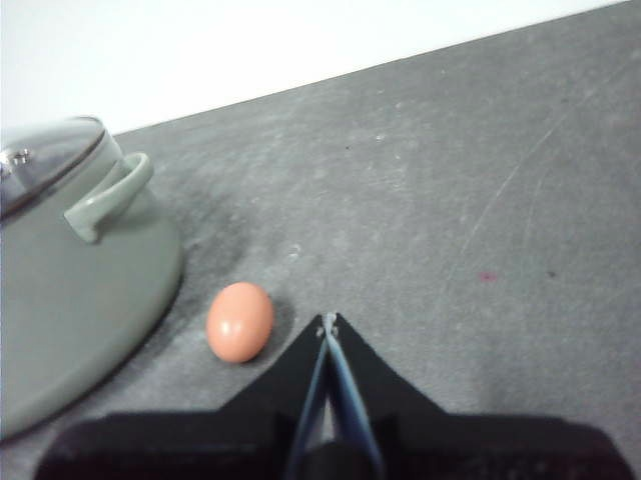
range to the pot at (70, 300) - 27.9 centimeters
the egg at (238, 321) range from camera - 28.5 centimeters
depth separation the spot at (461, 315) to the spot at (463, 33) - 40.6 centimeters
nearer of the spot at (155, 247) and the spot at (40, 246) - the spot at (40, 246)
